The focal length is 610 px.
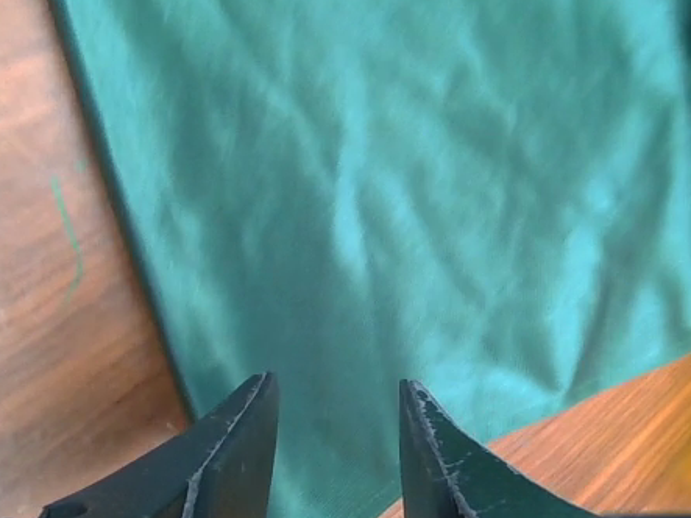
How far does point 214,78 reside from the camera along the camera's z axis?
0.610 ft

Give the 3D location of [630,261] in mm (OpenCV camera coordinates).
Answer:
(128, 1, 268)

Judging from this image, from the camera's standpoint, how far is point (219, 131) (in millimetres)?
187

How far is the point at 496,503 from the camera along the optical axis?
0.243 feet

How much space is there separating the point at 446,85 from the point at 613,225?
0.10m

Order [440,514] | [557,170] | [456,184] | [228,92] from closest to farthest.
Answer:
[440,514], [228,92], [456,184], [557,170]

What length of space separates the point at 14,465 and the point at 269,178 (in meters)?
0.11

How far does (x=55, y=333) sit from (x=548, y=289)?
0.18m

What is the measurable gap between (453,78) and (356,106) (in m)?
0.04

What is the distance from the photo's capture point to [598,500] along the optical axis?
27.2cm

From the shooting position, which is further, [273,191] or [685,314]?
[685,314]

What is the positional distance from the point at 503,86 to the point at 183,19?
0.387 ft

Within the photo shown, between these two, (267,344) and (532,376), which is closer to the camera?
(267,344)

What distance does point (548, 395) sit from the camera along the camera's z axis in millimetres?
251

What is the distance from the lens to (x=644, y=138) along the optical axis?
26.7 centimetres

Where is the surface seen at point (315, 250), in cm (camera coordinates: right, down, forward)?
(-1.0, -0.3, 20.3)

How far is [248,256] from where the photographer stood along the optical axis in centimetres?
19.3

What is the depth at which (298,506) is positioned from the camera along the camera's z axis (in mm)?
203

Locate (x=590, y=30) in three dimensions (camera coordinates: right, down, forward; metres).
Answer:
(0.101, -0.094, 0.249)

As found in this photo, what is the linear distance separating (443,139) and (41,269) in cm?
13.8

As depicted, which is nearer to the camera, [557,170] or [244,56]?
[244,56]

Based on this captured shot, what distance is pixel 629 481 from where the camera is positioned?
0.918 feet

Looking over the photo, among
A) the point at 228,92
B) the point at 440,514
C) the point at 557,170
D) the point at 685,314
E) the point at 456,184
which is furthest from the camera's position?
the point at 685,314
